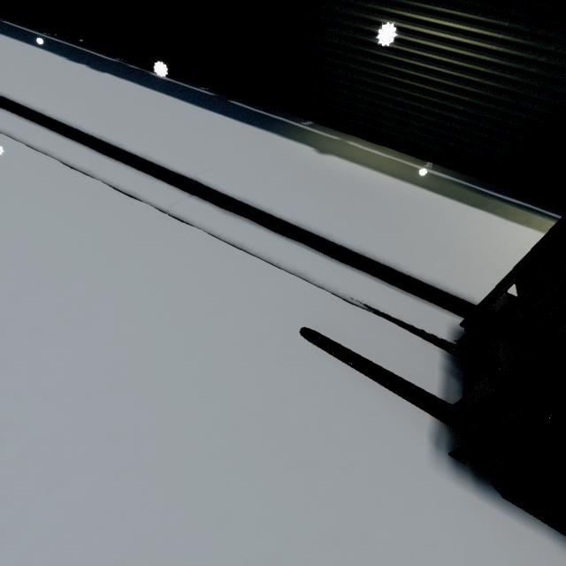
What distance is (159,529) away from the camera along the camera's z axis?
3.76 ft

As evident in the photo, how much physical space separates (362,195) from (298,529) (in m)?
3.29

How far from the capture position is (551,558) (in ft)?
4.42

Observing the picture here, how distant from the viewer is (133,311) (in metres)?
1.90

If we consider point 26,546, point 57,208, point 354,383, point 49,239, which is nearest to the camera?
point 26,546

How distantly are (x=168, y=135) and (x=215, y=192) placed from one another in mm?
1510

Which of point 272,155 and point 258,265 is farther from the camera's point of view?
point 272,155

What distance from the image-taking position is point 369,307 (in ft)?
7.62

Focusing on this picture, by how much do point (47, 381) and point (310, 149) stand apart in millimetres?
4343

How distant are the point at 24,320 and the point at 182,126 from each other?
136 inches

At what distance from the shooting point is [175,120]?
4211mm

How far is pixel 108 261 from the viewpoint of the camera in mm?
2201

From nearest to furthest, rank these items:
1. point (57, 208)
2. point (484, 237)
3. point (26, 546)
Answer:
point (26, 546) → point (57, 208) → point (484, 237)

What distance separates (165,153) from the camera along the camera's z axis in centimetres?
320

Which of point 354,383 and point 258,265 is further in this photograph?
point 258,265

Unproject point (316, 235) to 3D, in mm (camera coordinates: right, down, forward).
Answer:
(312, -445, 2660)

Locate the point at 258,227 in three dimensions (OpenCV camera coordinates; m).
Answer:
(-0.24, -0.55, 2.84)

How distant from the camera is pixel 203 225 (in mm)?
2693

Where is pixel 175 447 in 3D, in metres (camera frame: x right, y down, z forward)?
(-0.52, 0.79, 1.36)

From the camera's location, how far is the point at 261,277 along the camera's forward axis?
7.94 feet

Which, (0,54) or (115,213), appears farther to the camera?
(0,54)

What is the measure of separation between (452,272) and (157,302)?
8.03 feet

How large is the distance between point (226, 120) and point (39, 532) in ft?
17.2
